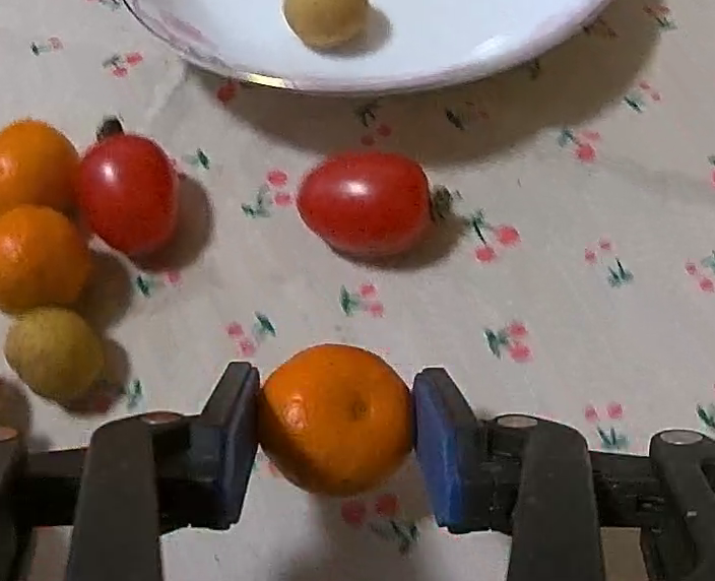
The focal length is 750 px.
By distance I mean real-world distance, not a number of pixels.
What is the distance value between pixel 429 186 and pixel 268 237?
5.1 cm

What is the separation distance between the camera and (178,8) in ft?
0.793

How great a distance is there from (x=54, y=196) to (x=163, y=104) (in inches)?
2.23

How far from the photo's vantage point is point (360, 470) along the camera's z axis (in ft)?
0.447

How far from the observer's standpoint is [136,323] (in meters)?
0.212

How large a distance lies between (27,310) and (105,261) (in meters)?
0.033

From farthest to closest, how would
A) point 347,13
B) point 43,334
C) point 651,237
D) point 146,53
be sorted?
1. point 146,53
2. point 347,13
3. point 651,237
4. point 43,334

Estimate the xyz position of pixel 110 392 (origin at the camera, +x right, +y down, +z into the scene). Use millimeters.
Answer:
(-68, 29, 203)

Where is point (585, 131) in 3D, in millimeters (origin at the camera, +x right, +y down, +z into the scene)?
(72, -49, 226)

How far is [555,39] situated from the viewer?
0.201 meters

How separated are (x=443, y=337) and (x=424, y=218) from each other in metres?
0.032

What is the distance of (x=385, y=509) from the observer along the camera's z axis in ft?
0.604

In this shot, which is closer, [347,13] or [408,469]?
[408,469]

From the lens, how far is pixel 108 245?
0.734ft

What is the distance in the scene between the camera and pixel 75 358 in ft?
0.623

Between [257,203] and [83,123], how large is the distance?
0.074 metres

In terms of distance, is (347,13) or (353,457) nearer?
(353,457)

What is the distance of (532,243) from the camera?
212 millimetres

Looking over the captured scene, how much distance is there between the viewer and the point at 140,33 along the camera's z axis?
0.263 meters

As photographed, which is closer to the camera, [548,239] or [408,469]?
[408,469]

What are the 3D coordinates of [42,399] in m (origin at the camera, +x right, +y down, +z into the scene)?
(-0.090, 0.033, 0.203)

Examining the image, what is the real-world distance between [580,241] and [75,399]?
15.0 centimetres

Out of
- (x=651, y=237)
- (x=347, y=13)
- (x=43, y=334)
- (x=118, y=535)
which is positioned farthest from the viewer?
(x=347, y=13)
